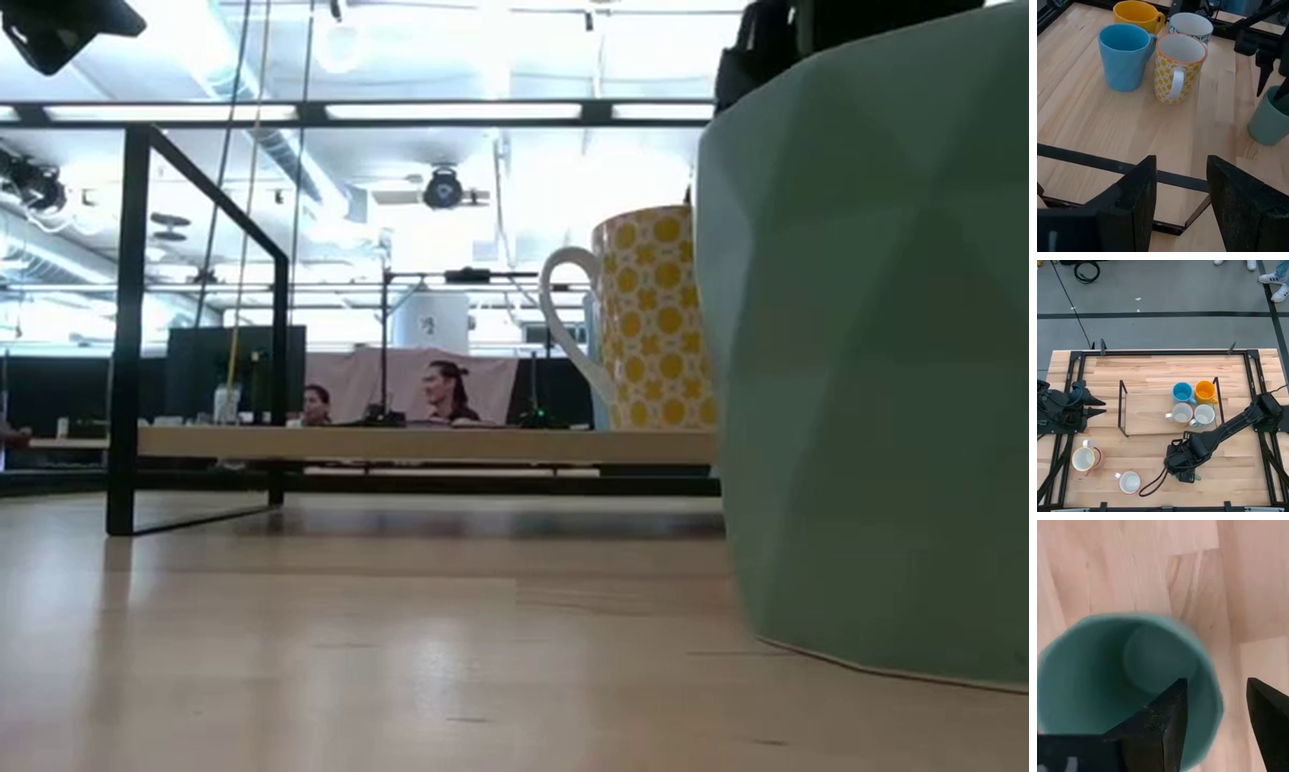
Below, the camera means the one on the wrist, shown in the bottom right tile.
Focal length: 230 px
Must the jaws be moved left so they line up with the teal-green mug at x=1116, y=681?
Yes

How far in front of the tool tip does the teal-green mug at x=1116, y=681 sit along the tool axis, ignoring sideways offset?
Looks like 6.0 centimeters.

